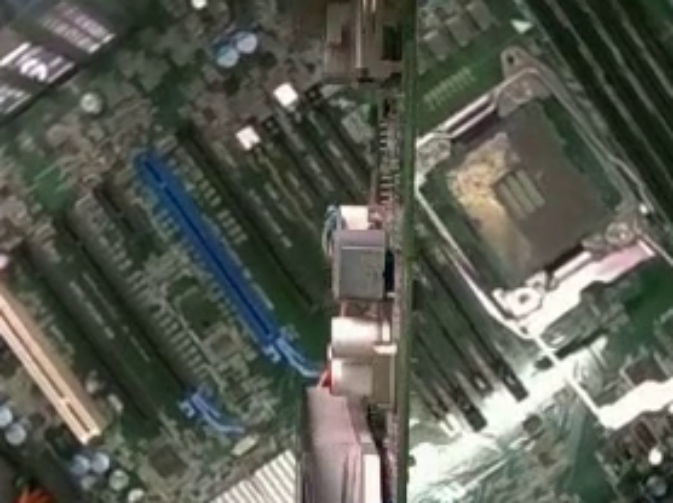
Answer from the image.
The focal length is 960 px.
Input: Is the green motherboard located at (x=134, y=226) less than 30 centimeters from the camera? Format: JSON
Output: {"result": false}
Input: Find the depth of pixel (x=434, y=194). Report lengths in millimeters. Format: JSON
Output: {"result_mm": 388}
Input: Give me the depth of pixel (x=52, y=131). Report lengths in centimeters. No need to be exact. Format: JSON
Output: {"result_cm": 38}
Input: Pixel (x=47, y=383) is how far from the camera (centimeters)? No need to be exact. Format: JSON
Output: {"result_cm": 37}
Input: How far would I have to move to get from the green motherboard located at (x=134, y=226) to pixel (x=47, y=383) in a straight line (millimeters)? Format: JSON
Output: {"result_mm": 71}
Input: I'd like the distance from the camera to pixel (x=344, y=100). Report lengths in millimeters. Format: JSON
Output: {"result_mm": 383}
